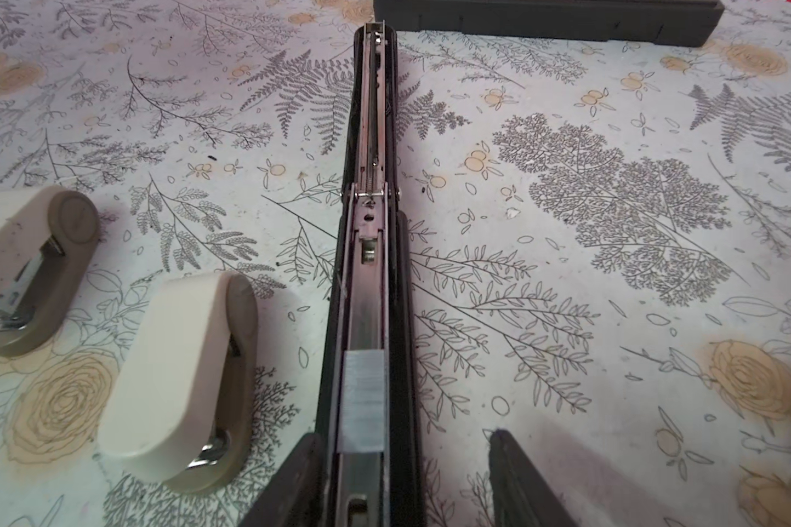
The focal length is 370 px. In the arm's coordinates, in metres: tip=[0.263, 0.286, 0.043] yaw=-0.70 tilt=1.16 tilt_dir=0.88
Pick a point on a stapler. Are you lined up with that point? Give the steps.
Stapler: pixel (176, 418)
Where the gripper would land, going straight down: (401, 454)
Error right in the image: about -0.057 m
Error up in the image: about 0.007 m
Image right, in the arm's axes = (cos(yaw), sin(yaw)) = (cos(-0.70), sin(-0.70)) = (0.765, -0.644)
Image up, in the arm's axes = (-sin(yaw), cos(yaw)) = (0.644, 0.765)
Move = error right * image right + error up * image up = -0.057 * (0.765, -0.644) + 0.007 * (0.644, 0.765) = (-0.039, 0.042) m
Target = tip + move = (0.263, 0.286) + (-0.039, 0.042) = (0.224, 0.328) m
Distance to move = sqrt((-0.039)^2 + 0.042^2) = 0.057 m
Lined up (within 0.02 m)? 0.057 >= 0.02, so no
